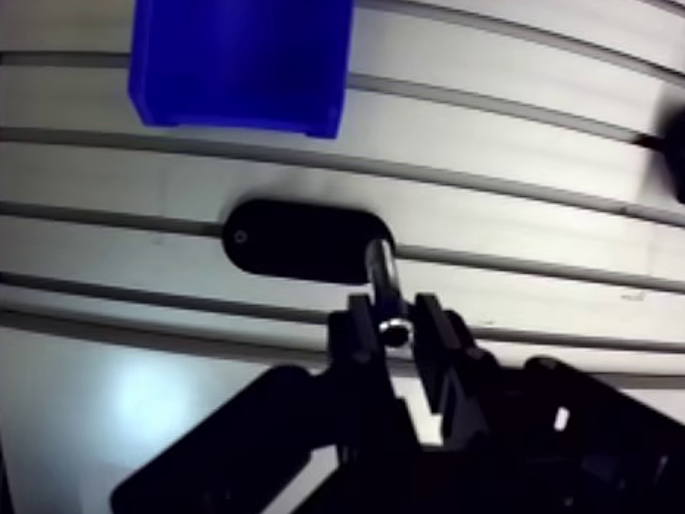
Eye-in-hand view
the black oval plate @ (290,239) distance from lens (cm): 33
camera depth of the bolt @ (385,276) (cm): 19
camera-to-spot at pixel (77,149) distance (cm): 32
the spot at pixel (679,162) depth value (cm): 34
